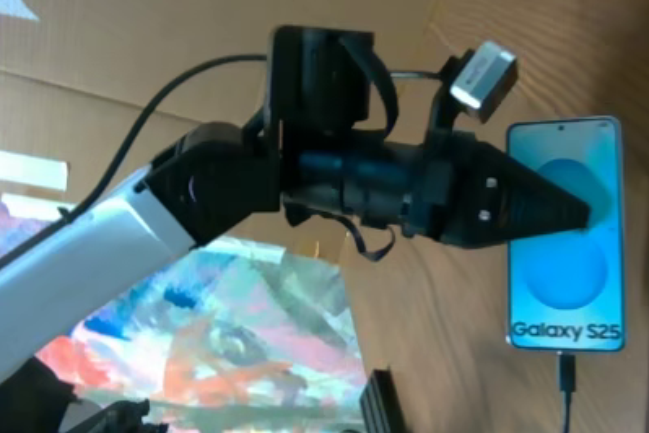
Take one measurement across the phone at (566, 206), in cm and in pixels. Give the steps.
Actual size ~ 13.7 cm
Opposite edges: (566, 121), (566, 350)
Size in the image = 350 - 121 = 229 px
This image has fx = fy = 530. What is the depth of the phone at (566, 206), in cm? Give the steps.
Depth = focal length * actual size / size in the image = 530 * 13.7 / 229 = 31.7 cm
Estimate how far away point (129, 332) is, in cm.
104.1
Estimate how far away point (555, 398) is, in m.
0.398
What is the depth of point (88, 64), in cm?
76.6
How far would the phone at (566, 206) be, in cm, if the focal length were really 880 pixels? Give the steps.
Depth = focal length * actual size / size in the image = 880 * 13.7 / 229 = 52.6 cm
